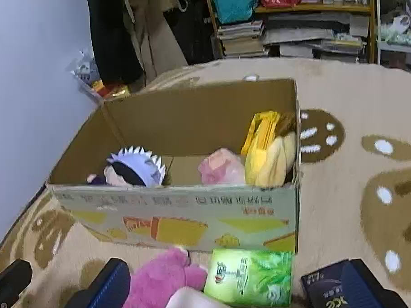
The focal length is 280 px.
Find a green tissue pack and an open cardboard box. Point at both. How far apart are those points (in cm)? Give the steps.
Green tissue pack: pixel (250, 278), depth ≈ 22.6 cm
Open cardboard box: pixel (174, 219), depth ≈ 23.6 cm
Gap across the image ≈ 8.2 cm
Depth gap = 23.6 − 22.6 = 1.0 cm
Straight-line distance = √(gap across the image² + depth gap²) = √(8.2² + 1.0²) = 8.3 cm
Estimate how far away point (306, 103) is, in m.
0.425
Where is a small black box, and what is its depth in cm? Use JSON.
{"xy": [328, 307], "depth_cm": 20.2}
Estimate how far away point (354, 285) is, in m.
0.094
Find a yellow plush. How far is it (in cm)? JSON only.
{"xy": [269, 151], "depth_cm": 23.6}
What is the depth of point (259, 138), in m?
0.242
